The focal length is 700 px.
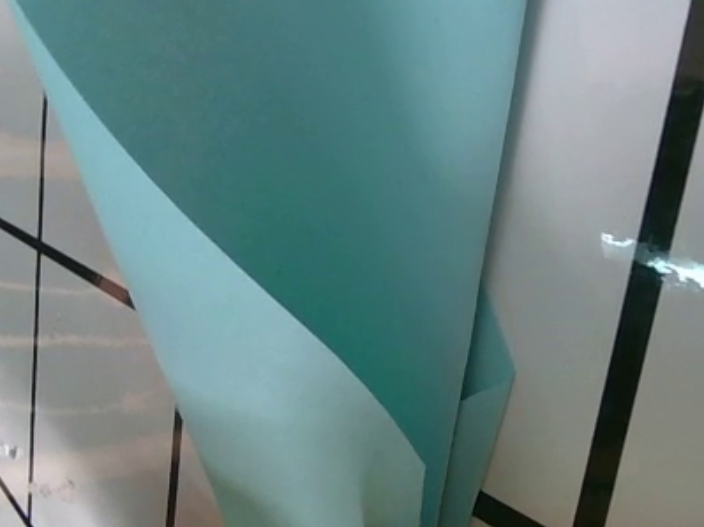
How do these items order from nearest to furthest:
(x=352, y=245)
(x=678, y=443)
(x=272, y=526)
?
(x=678, y=443), (x=352, y=245), (x=272, y=526)

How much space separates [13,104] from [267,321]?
19.2 centimetres

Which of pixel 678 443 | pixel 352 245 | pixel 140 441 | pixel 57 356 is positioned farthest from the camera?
pixel 57 356

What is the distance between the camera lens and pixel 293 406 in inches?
3.91

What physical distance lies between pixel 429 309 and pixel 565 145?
26mm

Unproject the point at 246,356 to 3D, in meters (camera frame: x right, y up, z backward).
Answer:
(-0.015, -0.014, -0.101)

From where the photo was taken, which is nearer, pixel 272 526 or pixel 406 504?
pixel 406 504

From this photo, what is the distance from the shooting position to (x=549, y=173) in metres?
0.084

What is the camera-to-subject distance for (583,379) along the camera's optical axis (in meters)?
0.080

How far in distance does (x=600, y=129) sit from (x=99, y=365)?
0.509ft

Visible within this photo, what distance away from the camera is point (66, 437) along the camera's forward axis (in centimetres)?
21.2

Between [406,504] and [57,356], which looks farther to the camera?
[57,356]

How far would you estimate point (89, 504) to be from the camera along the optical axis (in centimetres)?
19.9

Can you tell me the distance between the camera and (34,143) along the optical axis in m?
0.229

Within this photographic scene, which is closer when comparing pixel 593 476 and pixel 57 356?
pixel 593 476

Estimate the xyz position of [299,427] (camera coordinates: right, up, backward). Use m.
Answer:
(-0.008, -0.024, -0.100)

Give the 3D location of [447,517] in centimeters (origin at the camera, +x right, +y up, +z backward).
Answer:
(1.3, -3.5, -9.3)

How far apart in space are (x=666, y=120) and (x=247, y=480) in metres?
0.083

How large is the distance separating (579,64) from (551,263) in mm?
23

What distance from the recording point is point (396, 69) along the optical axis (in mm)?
89

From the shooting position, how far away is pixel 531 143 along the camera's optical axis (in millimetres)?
86

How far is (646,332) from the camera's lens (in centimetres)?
7.4
